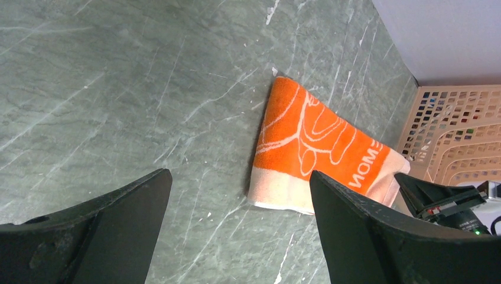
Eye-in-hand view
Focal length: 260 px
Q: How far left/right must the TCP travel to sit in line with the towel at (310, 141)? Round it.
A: right: 0.10 m
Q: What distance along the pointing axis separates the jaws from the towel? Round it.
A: 0.18 m
